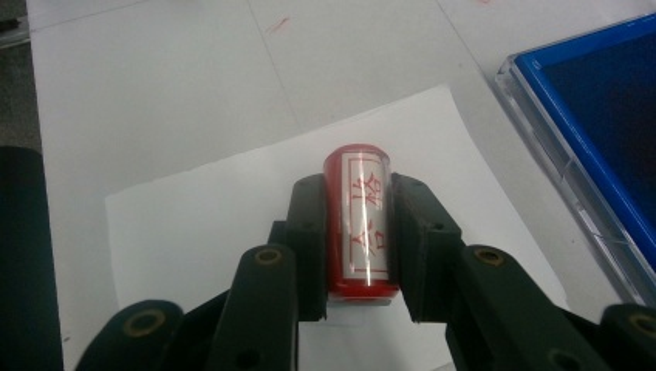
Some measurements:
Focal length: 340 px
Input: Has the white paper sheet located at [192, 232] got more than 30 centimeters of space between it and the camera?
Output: no
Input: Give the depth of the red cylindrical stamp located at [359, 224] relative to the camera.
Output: 8.9 centimeters
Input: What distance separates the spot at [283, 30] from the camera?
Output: 16.7 centimeters
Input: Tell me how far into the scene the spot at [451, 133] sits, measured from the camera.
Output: 14.6 centimeters
